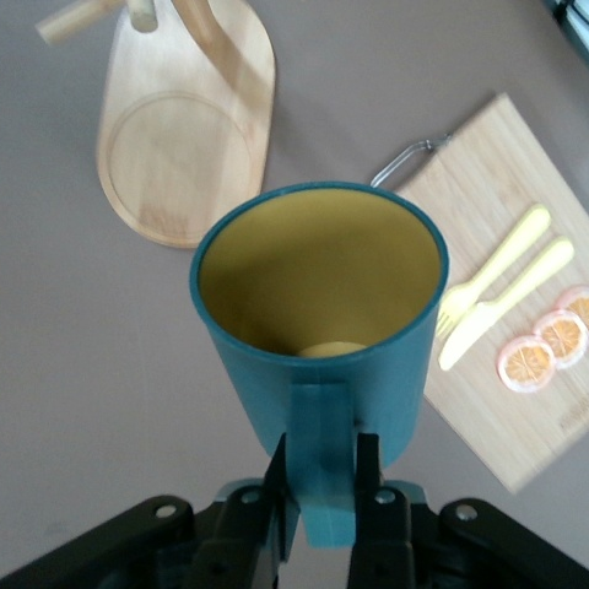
**which direction does the cutting board at x=184, y=129 need to be dragged to reach the cup, right or left?**
right

**Which way in the image, up or down, should the robot move the cutting board at x=184, y=129 to put it at the handle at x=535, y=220?**
down

**Which way does the cup need to move relative to the camera to reach the cutting board at x=184, y=129, farther or closer?**
farther

**Which way across the photo must the handle be dragged so that it reaches the cup? Answer right or left.**
left

**Tell me if the cup is up or down from the cutting board at x=184, y=129 in this photo.**
down

